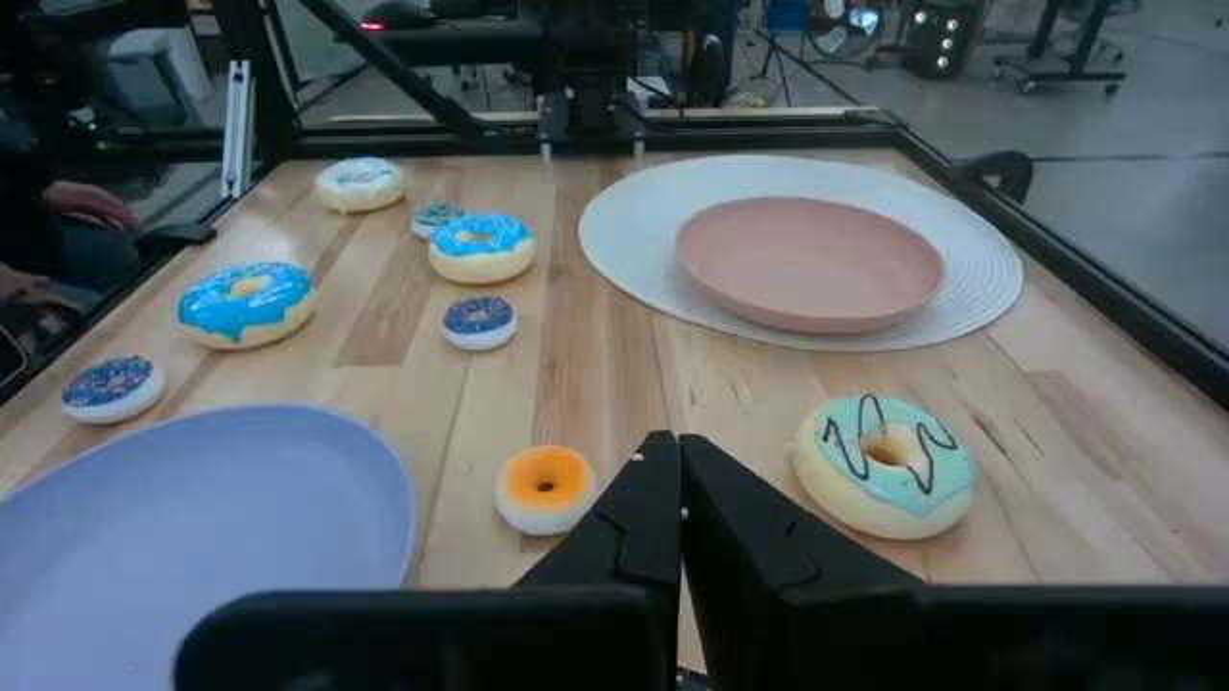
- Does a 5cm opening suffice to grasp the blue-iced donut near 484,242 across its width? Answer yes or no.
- No.
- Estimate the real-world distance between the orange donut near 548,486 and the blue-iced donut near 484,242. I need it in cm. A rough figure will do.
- About 24cm.
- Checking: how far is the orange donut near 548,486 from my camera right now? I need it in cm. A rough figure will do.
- About 30cm.
